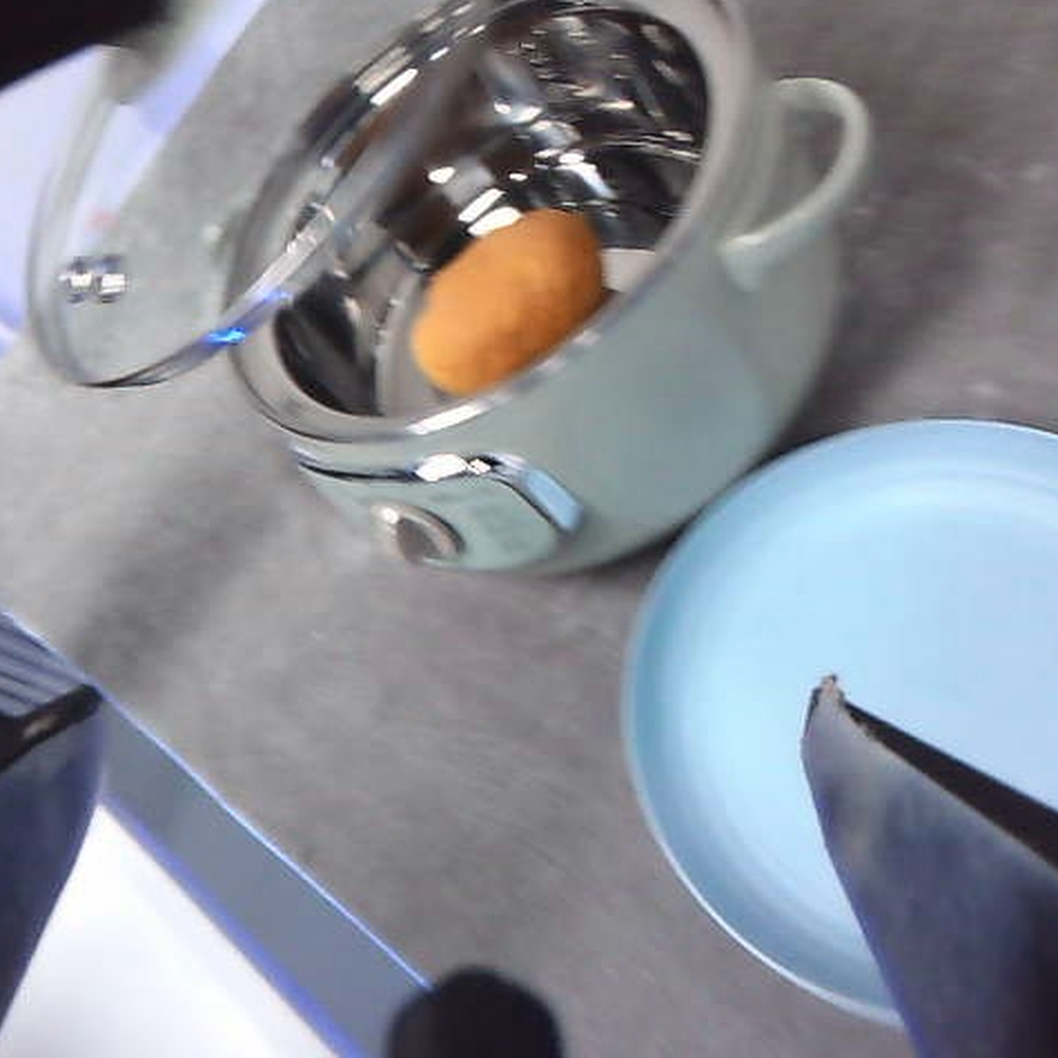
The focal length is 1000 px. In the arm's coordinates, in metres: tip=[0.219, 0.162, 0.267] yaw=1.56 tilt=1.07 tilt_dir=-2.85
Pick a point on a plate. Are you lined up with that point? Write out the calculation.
Plate: at (958, 566)
Spot straight below the gripper: (833, 1023)
Error right in the image ≈ 0.076 m
Error up in the image ≈ 0.139 m
Image right, in the arm's axes = (cos(yaw), sin(yaw)) = (cos(1.56), sin(1.56)) = (0.011, 1.000)
Image up, in the arm's axes = (-sin(yaw), cos(yaw)) = (-1.000, 0.011)
Move = error right × image right + error up × image up = 0.076 × (0.011, 1.000) + 0.139 × (-1.000, 0.011) = (-0.138, 0.078) m
Goal = tip + move = (0.219, 0.162) + (-0.138, 0.078) = (0.081, 0.240) m
Length of the move = √((-0.138)² + 0.078²) = 0.159 m
Lined up (within 0.02 m)? 0.159 ≥ 0.02, so no
